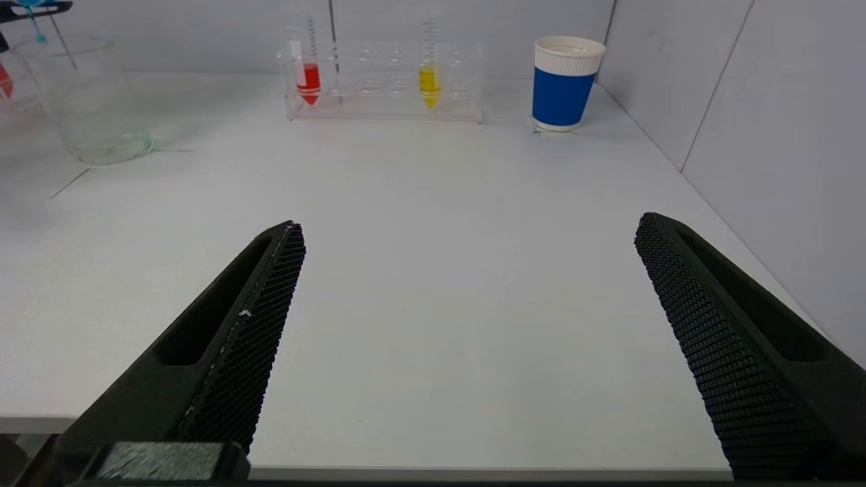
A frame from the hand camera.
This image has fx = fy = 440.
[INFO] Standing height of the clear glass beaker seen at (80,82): 104 mm
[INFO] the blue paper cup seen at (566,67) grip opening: 63 mm
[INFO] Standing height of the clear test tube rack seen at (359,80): 61 mm
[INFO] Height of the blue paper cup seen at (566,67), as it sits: 90 mm
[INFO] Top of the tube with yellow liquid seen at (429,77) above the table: 73 mm
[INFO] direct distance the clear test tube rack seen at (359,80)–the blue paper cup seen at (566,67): 241 mm
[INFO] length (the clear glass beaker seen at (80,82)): 131 mm
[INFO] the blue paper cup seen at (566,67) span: 111 mm
